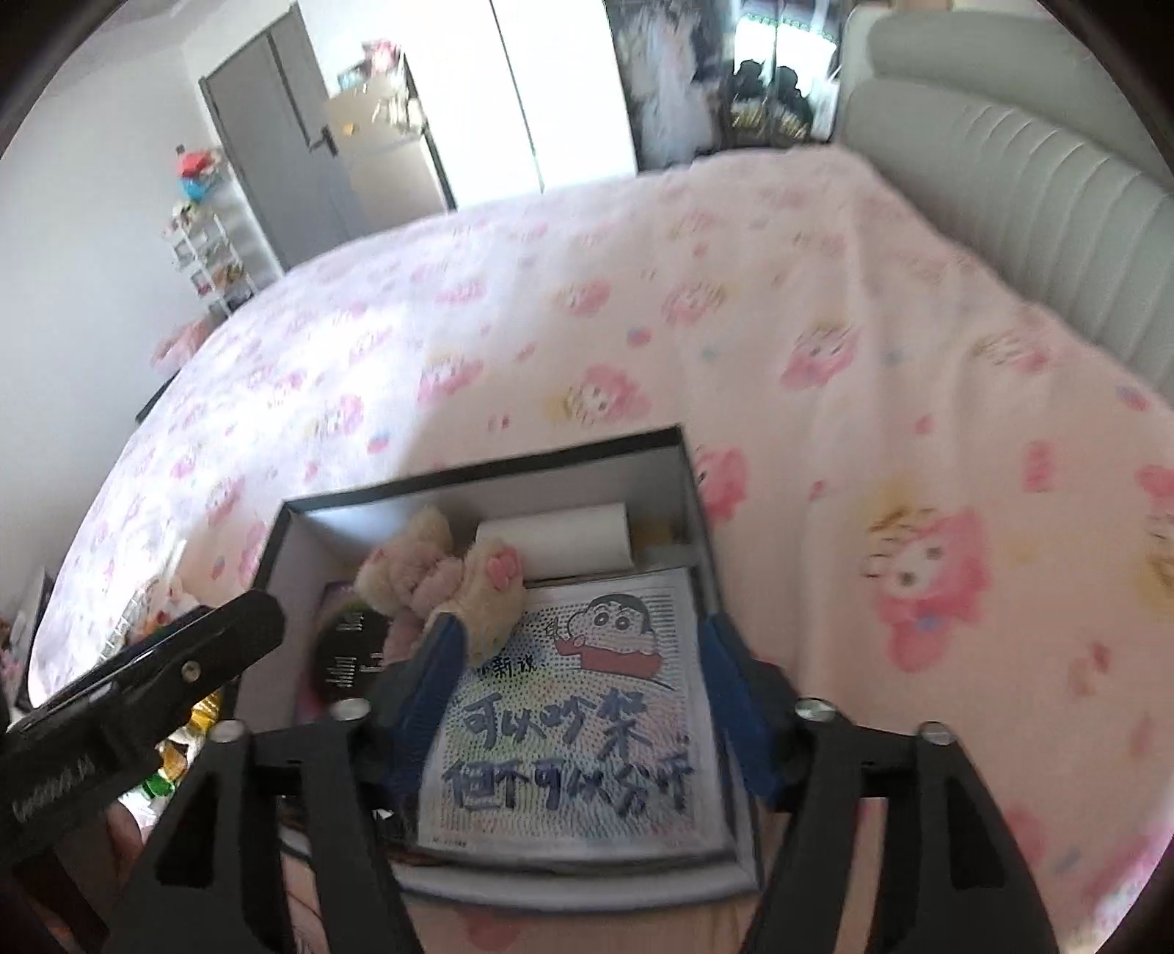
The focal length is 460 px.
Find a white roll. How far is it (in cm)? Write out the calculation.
Position in the image: (580, 541)
Endpoints: (549, 512), (558, 577)
Apparent size = √((558 − 549)² + (577 − 512)²) = 66 px
True size ≈ 4.2 cm
Distance = focal length × true size / apparent size = 460 × 4.2 / 66 = 29.3 cm
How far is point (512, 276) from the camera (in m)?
0.62
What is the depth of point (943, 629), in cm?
15.1
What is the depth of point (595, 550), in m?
0.28
